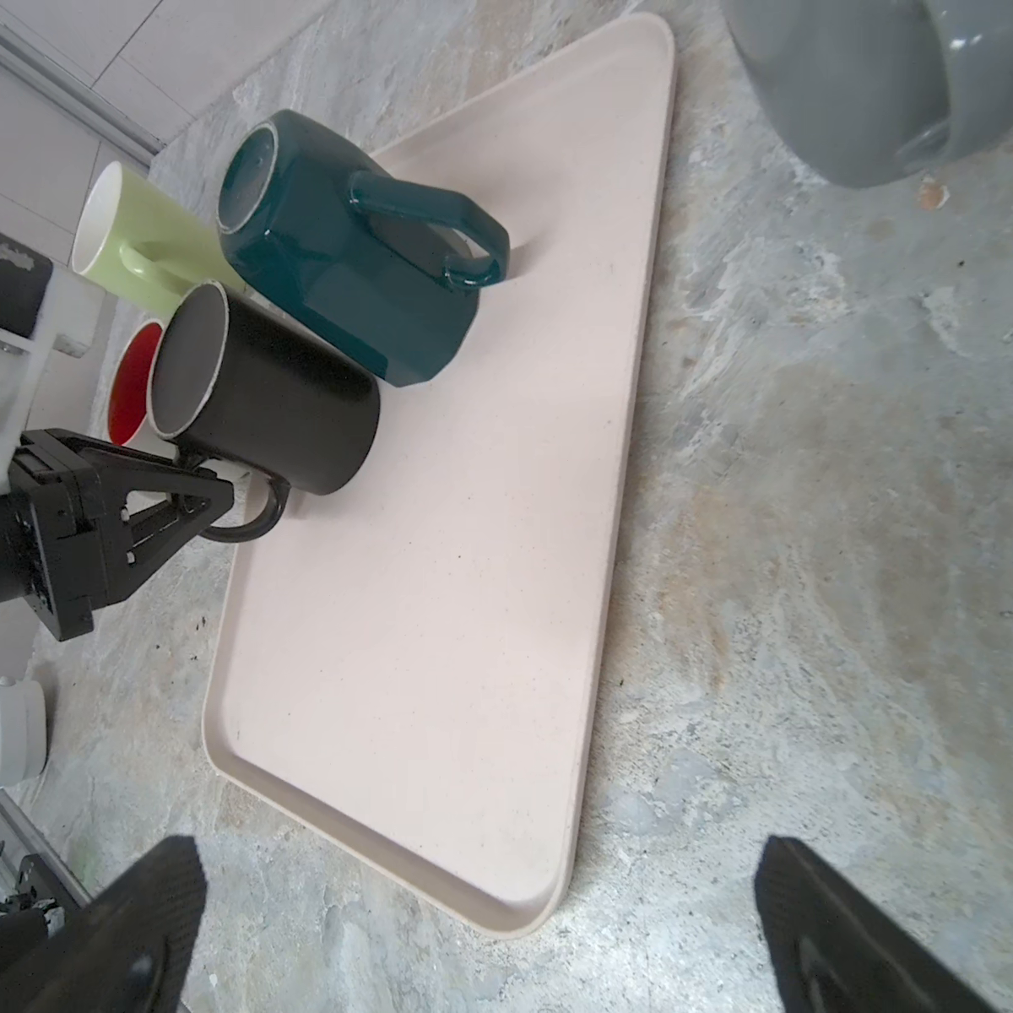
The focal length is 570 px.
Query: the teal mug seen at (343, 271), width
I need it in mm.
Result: 75 mm
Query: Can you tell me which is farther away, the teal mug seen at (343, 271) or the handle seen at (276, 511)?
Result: the handle
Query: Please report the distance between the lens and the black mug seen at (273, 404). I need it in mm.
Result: 296 mm
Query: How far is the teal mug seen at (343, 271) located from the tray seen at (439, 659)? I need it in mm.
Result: 176 mm
